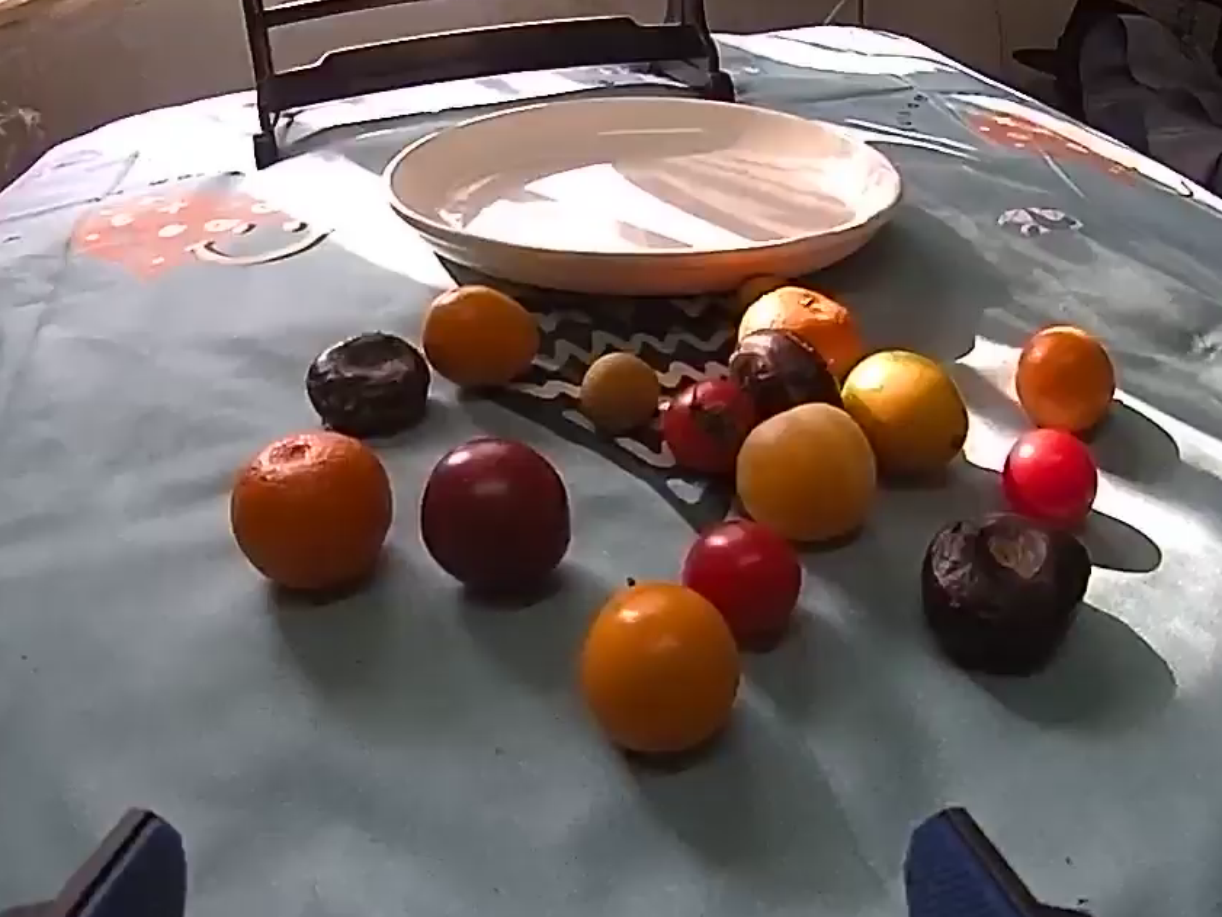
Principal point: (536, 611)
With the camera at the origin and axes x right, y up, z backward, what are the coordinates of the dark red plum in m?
[-0.012, 0.011, -0.226]
